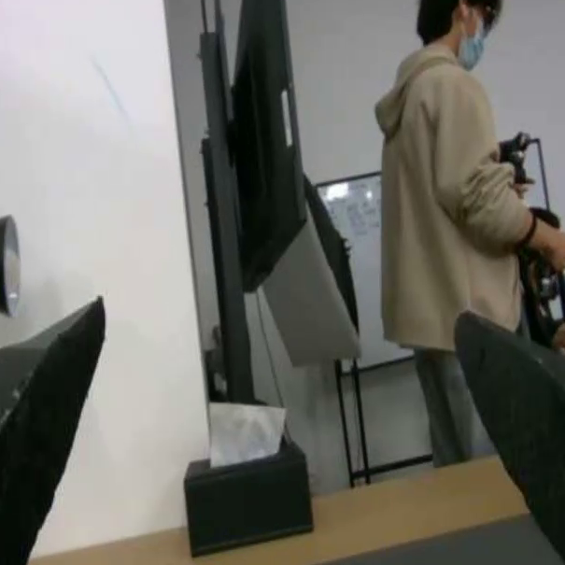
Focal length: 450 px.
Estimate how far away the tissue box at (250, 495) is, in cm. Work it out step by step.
Real size ≈ 19.4 cm
Opposite edges: (187, 510), (308, 483)
Size in the image = sqrt((308 - 187)^2 + (510 - 483)^2) = 124 px
Distance = focal length * real size / size in the image = 450 * 19.4 / 124 = 70.4 cm
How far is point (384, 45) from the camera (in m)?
3.191
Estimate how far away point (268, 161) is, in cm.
93.2
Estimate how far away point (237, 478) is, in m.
0.712
